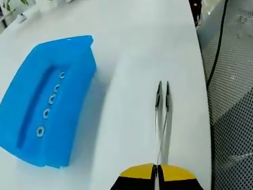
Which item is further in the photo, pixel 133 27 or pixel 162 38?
pixel 133 27

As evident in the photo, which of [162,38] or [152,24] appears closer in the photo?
[162,38]

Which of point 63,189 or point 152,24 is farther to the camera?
point 152,24

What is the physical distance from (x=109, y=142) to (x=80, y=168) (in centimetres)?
4.6

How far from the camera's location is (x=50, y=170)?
13.8 centimetres

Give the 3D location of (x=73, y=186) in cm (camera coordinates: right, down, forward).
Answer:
(-6.4, 9.8, 12.6)

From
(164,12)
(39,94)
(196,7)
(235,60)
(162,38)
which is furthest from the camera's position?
(196,7)

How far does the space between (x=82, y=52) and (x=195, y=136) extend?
0.547 feet

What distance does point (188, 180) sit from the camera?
2.81 inches

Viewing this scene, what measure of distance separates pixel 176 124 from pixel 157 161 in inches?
1.82

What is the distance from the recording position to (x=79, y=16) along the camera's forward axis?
369 mm

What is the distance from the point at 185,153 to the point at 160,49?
0.556 feet

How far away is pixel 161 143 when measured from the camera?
140 mm

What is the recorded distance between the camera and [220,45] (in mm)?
191

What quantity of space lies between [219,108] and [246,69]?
6.9 cm

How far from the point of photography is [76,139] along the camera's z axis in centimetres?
15.8

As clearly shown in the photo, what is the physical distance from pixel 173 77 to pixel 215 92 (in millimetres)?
65

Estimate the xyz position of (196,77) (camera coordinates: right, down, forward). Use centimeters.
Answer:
(9.9, -2.6, 18.3)

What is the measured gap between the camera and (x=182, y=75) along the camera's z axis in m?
0.19

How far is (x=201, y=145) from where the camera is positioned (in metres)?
0.13

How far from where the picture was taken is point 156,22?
285mm

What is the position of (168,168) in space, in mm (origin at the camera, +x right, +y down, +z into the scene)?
(29, 54, 92)

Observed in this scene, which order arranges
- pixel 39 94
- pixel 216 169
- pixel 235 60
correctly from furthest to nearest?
pixel 39 94, pixel 235 60, pixel 216 169
